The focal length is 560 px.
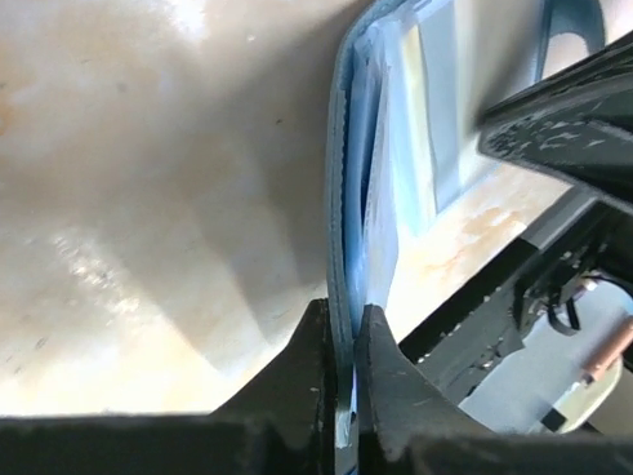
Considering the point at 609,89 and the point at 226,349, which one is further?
the point at 226,349

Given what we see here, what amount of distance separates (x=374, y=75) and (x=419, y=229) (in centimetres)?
8.9

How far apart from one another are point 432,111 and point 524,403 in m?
0.522

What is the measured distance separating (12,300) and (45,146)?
0.036 m

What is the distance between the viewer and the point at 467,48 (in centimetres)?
16.9

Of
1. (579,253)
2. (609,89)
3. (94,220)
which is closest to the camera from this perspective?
(94,220)

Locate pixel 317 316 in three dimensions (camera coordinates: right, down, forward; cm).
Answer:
(0.0, 1.8, 13.0)

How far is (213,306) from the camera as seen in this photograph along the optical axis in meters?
0.167

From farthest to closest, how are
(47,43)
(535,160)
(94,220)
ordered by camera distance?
(535,160)
(94,220)
(47,43)

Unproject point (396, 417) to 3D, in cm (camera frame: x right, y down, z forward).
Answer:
(1.1, 2.4, 7.5)

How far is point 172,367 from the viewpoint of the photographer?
0.562 ft

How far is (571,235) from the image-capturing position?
355 mm

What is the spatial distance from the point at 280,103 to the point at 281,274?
0.061 metres

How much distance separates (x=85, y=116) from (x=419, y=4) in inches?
3.51

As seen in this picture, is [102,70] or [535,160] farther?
[535,160]

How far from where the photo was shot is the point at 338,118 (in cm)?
13.9

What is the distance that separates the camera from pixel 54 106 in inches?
4.10

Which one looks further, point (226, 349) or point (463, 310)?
point (463, 310)

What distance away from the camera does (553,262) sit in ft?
1.163

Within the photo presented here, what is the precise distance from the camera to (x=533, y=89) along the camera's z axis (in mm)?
175

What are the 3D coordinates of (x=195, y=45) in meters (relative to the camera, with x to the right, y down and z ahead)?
(-0.025, -0.039, 0.115)

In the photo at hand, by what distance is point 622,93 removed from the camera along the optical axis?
15.3 cm

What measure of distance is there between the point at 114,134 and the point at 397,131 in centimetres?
8.6
